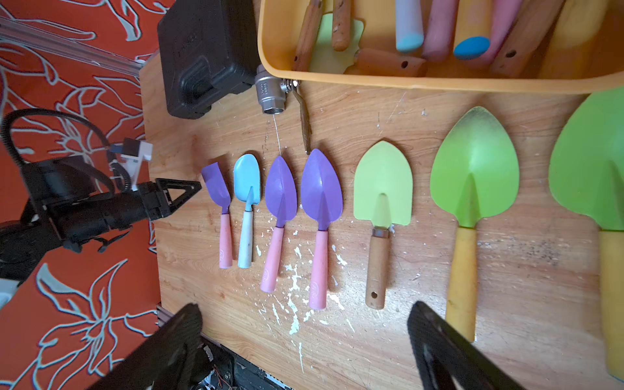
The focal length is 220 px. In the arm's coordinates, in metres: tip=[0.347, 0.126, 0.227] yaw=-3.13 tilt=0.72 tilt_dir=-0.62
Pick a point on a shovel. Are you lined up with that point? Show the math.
Shovel: at (382, 182)
Spot straight below the gripper: (405, 227)
Error right in the image ≈ -0.029 m
Error up in the image ≈ 0.049 m
Image right, in the arm's axes = (cos(yaw), sin(yaw)) = (cos(-3.13), sin(-3.13)) = (-1.000, -0.012)
Image up, in the arm's axes = (-sin(yaw), cos(yaw)) = (0.012, -1.000)
Move = error right * image right + error up * image up = -0.029 * (-1.000, -0.012) + 0.049 * (0.012, -1.000) = (0.030, -0.049) m
New position = tip + move = (0.347, 0.126) + (0.030, -0.049) = (0.377, 0.077) m
Distance to move = sqrt(0.030^2 + (-0.049)^2) = 0.057 m
Lined up (within 0.02 m)? 0.057 >= 0.02, so no
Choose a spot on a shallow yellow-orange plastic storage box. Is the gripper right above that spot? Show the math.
Shallow yellow-orange plastic storage box: at (378, 31)
Spot straight below the gripper: (405, 227)
Error right in the image ≈ -0.037 m
Error up in the image ≈ 0.219 m
Image right, in the arm's axes = (cos(yaw), sin(yaw)) = (cos(-3.13), sin(-3.13)) = (-1.000, -0.012)
Image up, in the arm's axes = (-sin(yaw), cos(yaw)) = (0.012, -1.000)
Move = error right * image right + error up * image up = -0.037 * (-1.000, -0.012) + 0.219 * (0.012, -1.000) = (0.040, -0.219) m
New position = tip + move = (0.347, 0.126) + (0.040, -0.219) = (0.387, -0.093) m
Distance to move = sqrt(0.040^2 + (-0.219)^2) = 0.223 m
Lined up (within 0.02 m)? 0.223 >= 0.02, so no
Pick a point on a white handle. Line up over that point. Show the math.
White handle: at (248, 217)
Spot straight below the gripper: (405, 227)
Error right in the image ≈ -0.276 m
Error up in the image ≈ -0.019 m (as if seen from straight overhead; perspective puts the point's pixel above the landing spot)
Image right, in the arm's axes = (cos(yaw), sin(yaw)) = (cos(-3.13), sin(-3.13)) = (-1.000, -0.012)
Image up, in the arm's axes = (-sin(yaw), cos(yaw)) = (0.012, -1.000)
Move = error right * image right + error up * image up = -0.276 * (-1.000, -0.012) + (-0.019) * (0.012, -1.000) = (0.276, 0.022) m
New position = tip + move = (0.347, 0.126) + (0.276, 0.022) = (0.623, 0.148) m
Distance to move = sqrt(0.276^2 + 0.022^2) = 0.277 m
Lined up before moving (within 0.02 m)? 0.277 >= 0.02, so no
